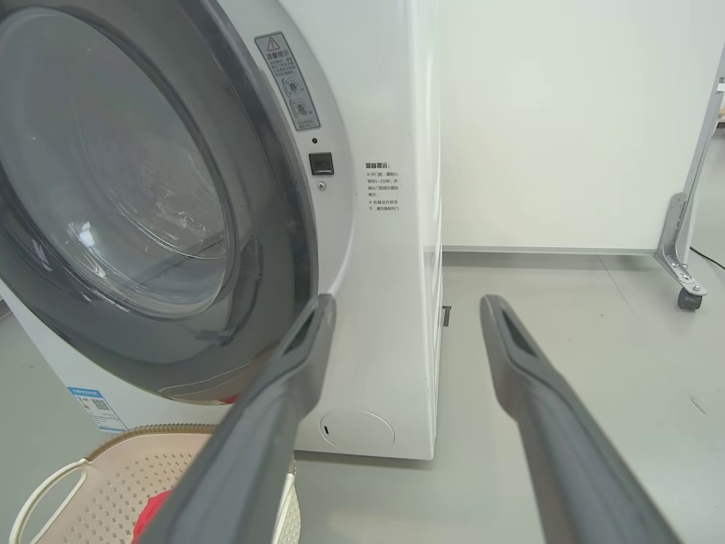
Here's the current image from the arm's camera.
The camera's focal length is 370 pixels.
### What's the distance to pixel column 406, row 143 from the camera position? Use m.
0.303 metres

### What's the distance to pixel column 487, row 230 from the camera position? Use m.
0.952 metres

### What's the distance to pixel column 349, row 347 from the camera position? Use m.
0.433 metres

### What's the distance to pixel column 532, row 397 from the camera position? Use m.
0.071 metres

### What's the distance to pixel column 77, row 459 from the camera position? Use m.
0.638 metres

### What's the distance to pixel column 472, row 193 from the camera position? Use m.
0.908 metres

